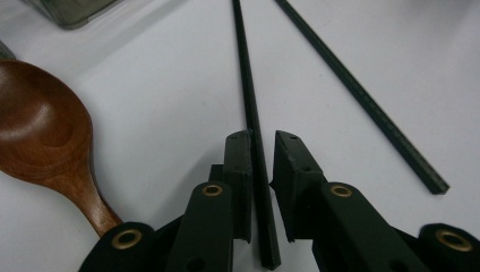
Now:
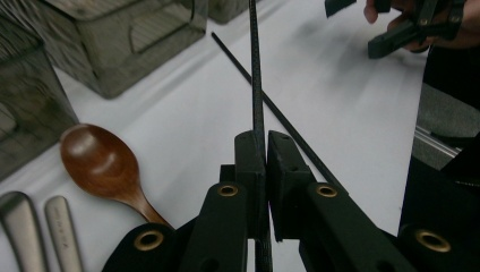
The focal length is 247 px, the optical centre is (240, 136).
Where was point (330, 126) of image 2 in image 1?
[407, 72]
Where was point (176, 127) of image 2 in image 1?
[163, 70]
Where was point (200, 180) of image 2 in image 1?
[195, 154]
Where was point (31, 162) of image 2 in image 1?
out of view
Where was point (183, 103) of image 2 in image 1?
[178, 35]
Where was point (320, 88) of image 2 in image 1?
[392, 15]
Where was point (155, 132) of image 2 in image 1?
[132, 77]
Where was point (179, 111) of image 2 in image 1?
[170, 47]
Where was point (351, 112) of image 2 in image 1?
[443, 51]
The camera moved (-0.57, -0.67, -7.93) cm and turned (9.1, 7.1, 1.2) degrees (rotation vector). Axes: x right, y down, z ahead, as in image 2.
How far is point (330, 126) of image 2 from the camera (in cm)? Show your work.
Match in image 1: (407, 72)
Lens distortion: small
Corrected for the turn = (407, 72) rotated by (-9.1, -7.1, -1.2) degrees = (361, 113)
Shift in x = 361 - 330 = 31 px
Pixels from centre = 361 - 240 = 121 px
Depth = (focal length × move right - pixels from centre × move ahead) / shift = (247 × (-0.57) - 121 × (-7.93)) / 31 = (-140.79 - (-959.53)) / 31 = 818.74 / 31 = 26.4 cm
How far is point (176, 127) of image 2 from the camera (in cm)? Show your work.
Match in image 1: (163, 70)
Lens distortion: small
Corrected for the turn = (163, 70) rotated by (-9.1, -7.1, -1.2) degrees = (130, 111)
Shift in x = 130 - 176 = -46 px
Pixels from centre = 130 - 240 = -110 px
Depth = (focal length × move right - pixels from centre × move ahead) / shift = (247 × (-0.57) - (-110) × (-7.93)) / (-46) = (-140.79 - 872.3) / (-46) = -1013.09 / (-46) = 22.0 cm
